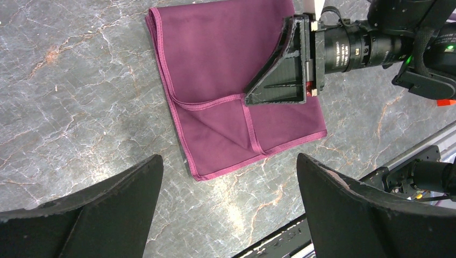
What's the depth of the cloth located at (215, 37) in this frame?
Answer: approx. 34cm
Determine the left-right offset of the cloth located at (215, 37) from the fingertips.
Answer: left 2cm
